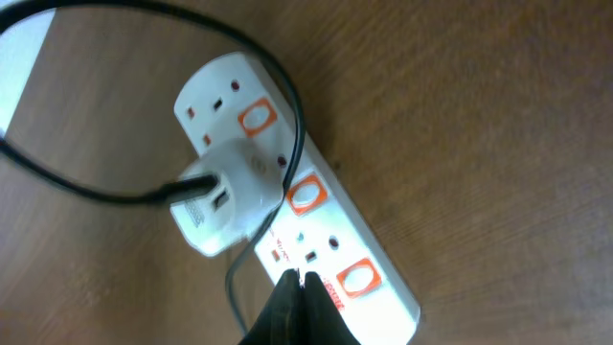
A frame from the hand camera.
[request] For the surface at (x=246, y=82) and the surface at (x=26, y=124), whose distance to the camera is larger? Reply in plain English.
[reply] For the surface at (x=246, y=82) versus the surface at (x=26, y=124), the deeper object is the surface at (x=26, y=124).
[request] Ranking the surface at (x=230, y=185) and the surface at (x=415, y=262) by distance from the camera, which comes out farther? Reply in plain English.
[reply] Looking at the surface at (x=230, y=185) and the surface at (x=415, y=262), the one further back is the surface at (x=415, y=262).
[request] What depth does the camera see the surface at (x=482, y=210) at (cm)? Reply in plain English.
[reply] The range from the camera to the surface at (x=482, y=210) is 15.7 cm.
